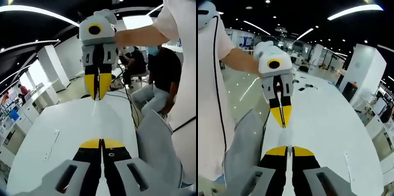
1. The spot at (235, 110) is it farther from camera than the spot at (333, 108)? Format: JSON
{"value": true}
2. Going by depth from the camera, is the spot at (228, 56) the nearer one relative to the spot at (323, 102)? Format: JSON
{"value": true}
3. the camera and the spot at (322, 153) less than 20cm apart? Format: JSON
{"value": false}
